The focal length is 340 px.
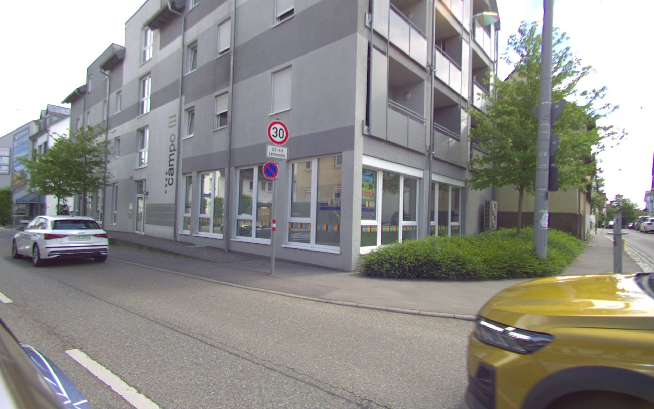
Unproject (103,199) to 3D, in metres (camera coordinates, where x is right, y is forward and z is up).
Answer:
(-14.65, 22.80, 0.25)

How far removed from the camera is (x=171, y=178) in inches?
627

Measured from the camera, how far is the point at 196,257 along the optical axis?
1132 centimetres

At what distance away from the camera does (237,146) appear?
40.6ft

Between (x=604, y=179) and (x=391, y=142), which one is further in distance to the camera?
(x=604, y=179)

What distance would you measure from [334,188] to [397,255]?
15.7 ft

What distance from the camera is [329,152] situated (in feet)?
30.5

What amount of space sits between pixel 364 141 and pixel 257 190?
4.47 metres

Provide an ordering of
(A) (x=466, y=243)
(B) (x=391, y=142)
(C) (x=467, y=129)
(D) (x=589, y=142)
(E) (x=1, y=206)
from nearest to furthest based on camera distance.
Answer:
(A) (x=466, y=243)
(B) (x=391, y=142)
(D) (x=589, y=142)
(C) (x=467, y=129)
(E) (x=1, y=206)

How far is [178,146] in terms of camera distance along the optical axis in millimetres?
15481

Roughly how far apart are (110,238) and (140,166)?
36.5 ft

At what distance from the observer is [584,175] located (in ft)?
35.8

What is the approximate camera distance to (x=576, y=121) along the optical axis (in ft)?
35.2

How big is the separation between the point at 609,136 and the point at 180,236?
16.3 meters

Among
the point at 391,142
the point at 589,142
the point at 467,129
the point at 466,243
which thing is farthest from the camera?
the point at 467,129

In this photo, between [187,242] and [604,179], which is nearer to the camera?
[604,179]

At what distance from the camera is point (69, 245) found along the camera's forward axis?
897 centimetres

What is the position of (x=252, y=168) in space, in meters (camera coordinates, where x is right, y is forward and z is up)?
(-2.45, 11.95, 1.20)

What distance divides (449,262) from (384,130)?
4000 millimetres

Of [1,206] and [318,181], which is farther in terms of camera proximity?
[1,206]

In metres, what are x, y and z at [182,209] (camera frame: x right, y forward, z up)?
(-6.32, 15.40, -0.27)

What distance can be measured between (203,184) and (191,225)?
176 cm

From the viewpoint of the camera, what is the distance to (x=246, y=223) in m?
12.0
